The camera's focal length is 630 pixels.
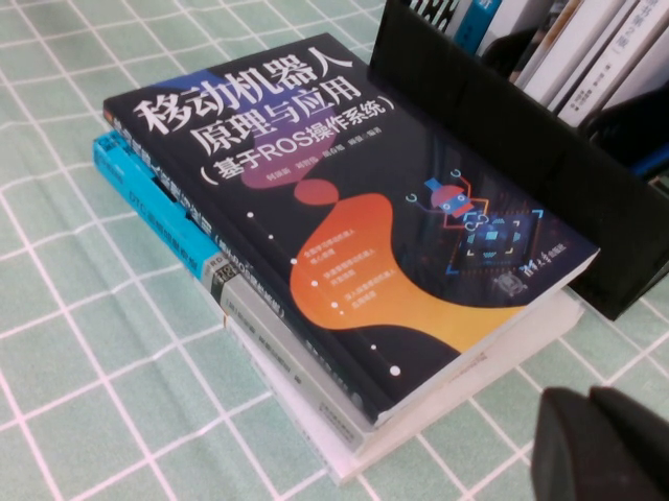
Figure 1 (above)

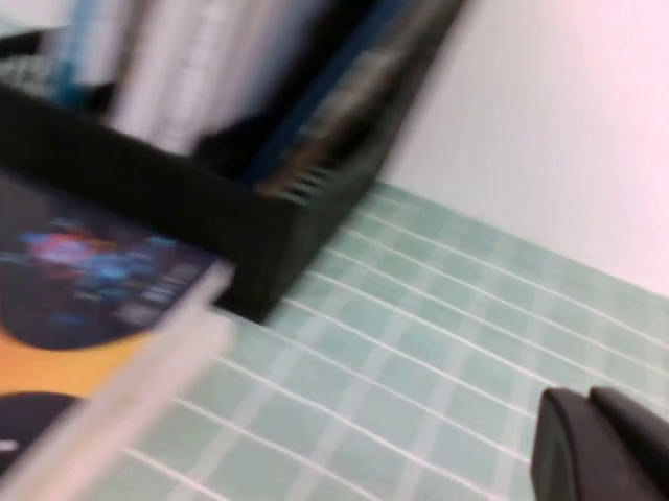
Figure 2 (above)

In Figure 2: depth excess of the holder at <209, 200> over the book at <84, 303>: 52 millimetres.
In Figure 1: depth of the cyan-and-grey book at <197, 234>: 312 millimetres.
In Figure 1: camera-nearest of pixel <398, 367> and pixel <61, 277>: Pixel <398, 367>.
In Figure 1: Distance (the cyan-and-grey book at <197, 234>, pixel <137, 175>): 49 millimetres.
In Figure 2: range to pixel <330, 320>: 390 millimetres.
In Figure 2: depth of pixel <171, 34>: 324 millimetres.
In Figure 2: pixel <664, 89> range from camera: 459 millimetres.
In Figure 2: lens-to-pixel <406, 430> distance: 337 millimetres.
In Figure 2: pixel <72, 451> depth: 251 millimetres.
